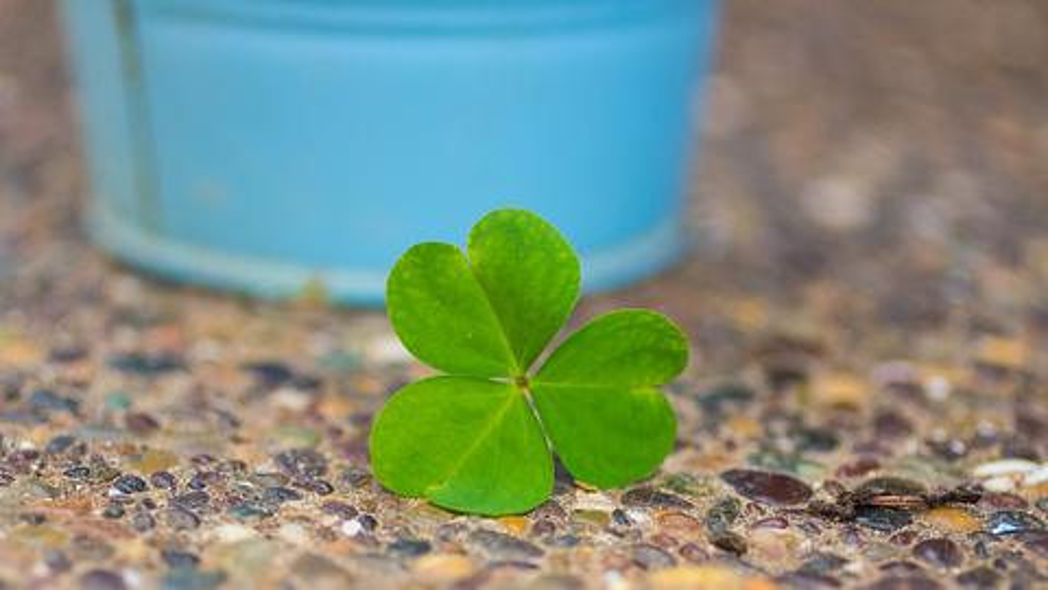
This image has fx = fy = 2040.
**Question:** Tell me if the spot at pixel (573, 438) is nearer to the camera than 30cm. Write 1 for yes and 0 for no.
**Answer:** 1

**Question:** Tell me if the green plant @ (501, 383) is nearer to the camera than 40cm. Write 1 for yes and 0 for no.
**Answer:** 1

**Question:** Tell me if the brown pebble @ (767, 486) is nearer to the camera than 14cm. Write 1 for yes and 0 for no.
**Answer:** 0

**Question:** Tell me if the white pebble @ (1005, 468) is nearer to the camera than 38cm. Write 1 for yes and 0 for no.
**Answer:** 1

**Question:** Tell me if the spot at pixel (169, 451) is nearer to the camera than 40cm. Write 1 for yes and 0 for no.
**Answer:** 1

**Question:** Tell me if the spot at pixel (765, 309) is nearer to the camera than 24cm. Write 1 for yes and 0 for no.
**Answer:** 0

